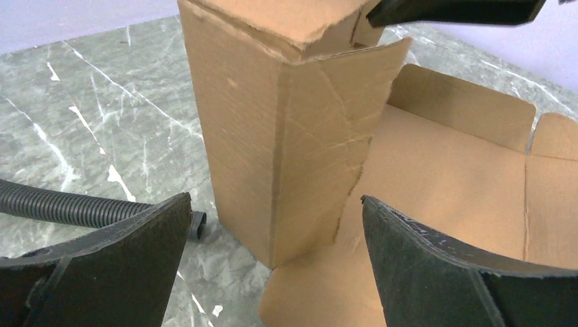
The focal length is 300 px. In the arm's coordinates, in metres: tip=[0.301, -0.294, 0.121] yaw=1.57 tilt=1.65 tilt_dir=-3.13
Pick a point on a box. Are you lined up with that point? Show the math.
Box: at (292, 90)
Spot straight below the gripper: (267, 282)
Error right in the image ≈ 0.002 m
Error up in the image ≈ 0.008 m
Image right, in the arm's axes = (cos(yaw), sin(yaw)) = (cos(1.57), sin(1.57)) = (0.001, 1.000)
Image up, in the arm's axes = (-sin(yaw), cos(yaw)) = (-1.000, 0.001)
Move = error right × image right + error up × image up = 0.002 × (0.001, 1.000) + 0.008 × (-1.000, 0.001) = (-0.008, 0.002) m
Target = tip + move = (0.301, -0.294) + (-0.008, 0.002) = (0.293, -0.292) m
Distance to move = √((-0.008)² + 0.002²) = 0.008 m
Lined up (within 0.02 m)? 0.008 < 0.02, so yes
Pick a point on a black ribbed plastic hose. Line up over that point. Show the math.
Black ribbed plastic hose: at (31, 202)
Spot straight below the gripper: (267, 282)
Error right in the image ≈ -0.188 m
Error up in the image ≈ 0.043 m
Image right, in the arm's axes = (cos(yaw), sin(yaw)) = (cos(1.57), sin(1.57)) = (0.001, 1.000)
Image up, in the arm's axes = (-sin(yaw), cos(yaw)) = (-1.000, 0.001)
Move = error right × image right + error up × image up = -0.188 × (0.001, 1.000) + 0.043 × (-1.000, 0.001) = (-0.043, -0.188) m
Target = tip + move = (0.301, -0.294) + (-0.043, -0.188) = (0.258, -0.482) m
Distance to move = √((-0.043)² + (-0.188)²) = 0.193 m
Already lined up (within 0.02 m)? 0.193 ≥ 0.02, so no
